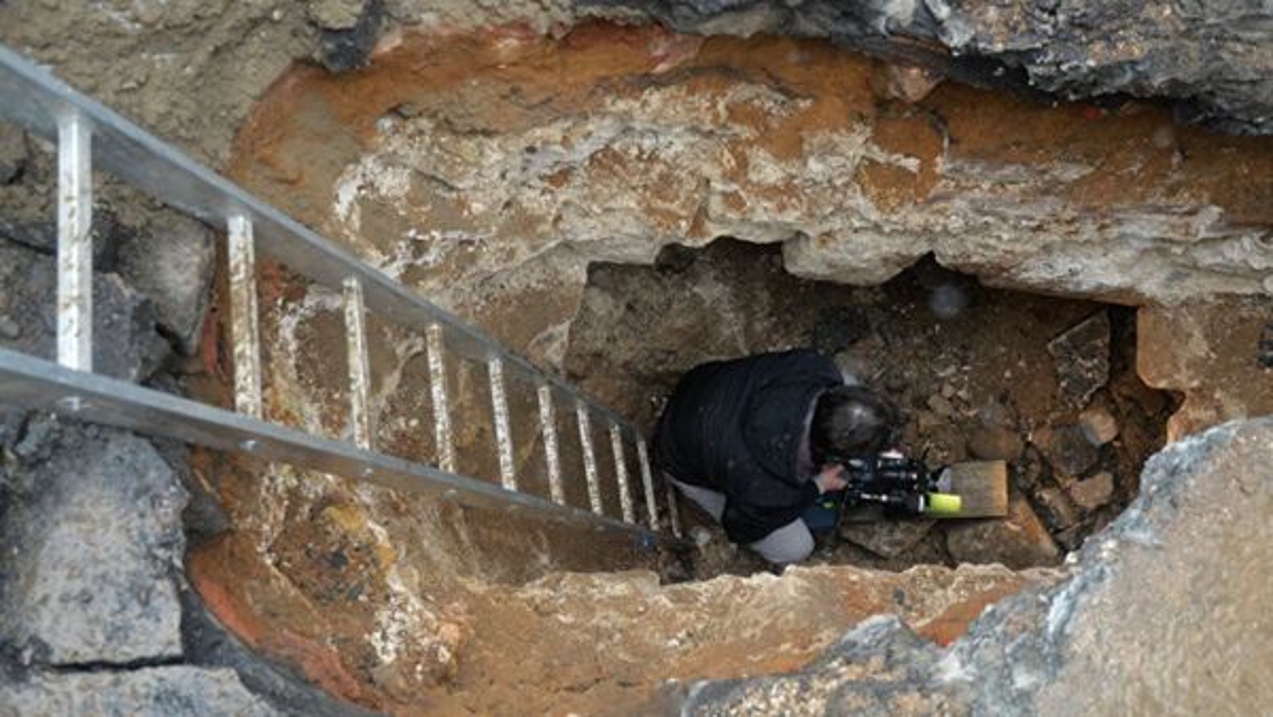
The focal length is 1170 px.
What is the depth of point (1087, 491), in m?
5.508
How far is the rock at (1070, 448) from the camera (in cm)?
564.8
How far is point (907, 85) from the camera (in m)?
3.740
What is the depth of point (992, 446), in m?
5.922
